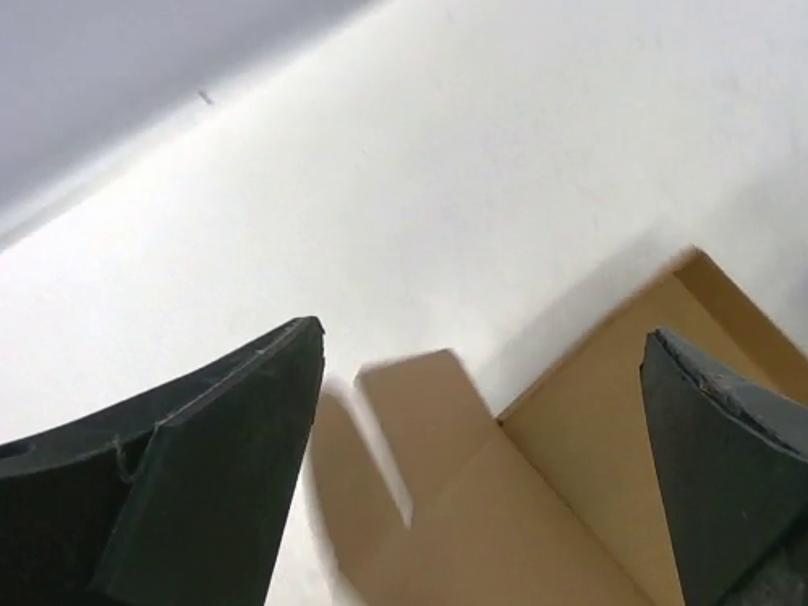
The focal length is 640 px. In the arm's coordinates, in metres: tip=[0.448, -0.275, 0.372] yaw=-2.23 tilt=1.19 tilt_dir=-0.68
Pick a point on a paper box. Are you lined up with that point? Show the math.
Paper box: pixel (601, 454)
Spot straight below the gripper: (470, 424)
Gap right in the image ≈ 0.099 m
Gap up in the image ≈ -0.020 m
Image right, in the arm's axes = (cos(yaw), sin(yaw)) = (cos(-2.23), sin(-2.23)) = (-0.612, -0.790)
Image up, in the arm's axes = (-sin(yaw), cos(yaw)) = (0.790, -0.612)
Move = gap right × image right + gap up × image up = 0.099 × (-0.612, -0.790) + (-0.020) × (0.790, -0.612) = (-0.076, -0.066) m
Target = tip + move = (0.448, -0.275) + (-0.076, -0.066) = (0.372, -0.341) m
Distance to move = √((-0.076)² + (-0.066)²) = 0.101 m
Lined up (within 0.02 m)? 0.101 ≥ 0.02, so no
